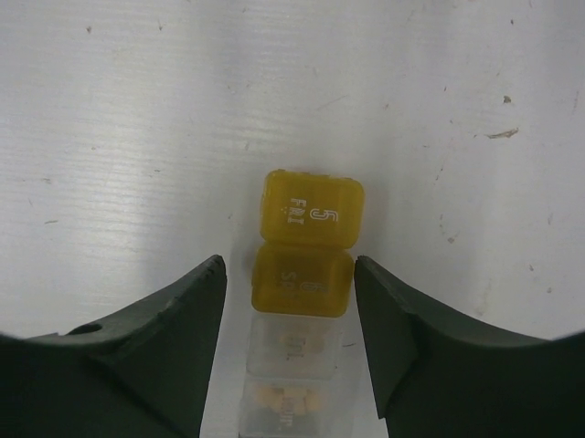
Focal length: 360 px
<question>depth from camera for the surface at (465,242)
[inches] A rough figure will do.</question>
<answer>Roughly 7 in.</answer>
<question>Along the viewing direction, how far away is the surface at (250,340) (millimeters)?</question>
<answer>The camera is 170 mm from the surface at (250,340).</answer>
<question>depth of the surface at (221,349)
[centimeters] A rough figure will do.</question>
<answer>17 cm from the camera.</answer>
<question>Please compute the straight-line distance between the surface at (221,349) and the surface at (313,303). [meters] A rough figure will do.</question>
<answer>Close to 0.06 m.</answer>
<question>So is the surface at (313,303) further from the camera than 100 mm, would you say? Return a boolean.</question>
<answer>True</answer>
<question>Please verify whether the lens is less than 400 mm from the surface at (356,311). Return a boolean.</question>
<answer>True</answer>
